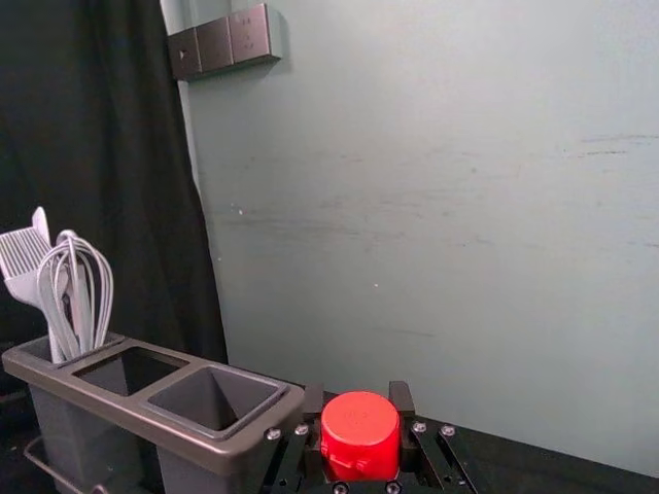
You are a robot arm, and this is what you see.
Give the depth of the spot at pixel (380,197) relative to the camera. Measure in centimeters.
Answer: Around 71.5 cm.
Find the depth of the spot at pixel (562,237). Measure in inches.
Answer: 23.1 in, roughly.
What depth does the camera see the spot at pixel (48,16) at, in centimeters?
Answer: Maybe 71.9 cm.
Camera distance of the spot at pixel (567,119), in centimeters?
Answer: 54.9 cm from the camera.
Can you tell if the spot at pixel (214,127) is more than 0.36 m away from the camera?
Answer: yep
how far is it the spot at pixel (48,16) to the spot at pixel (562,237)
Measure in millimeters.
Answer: My estimate is 940 mm.
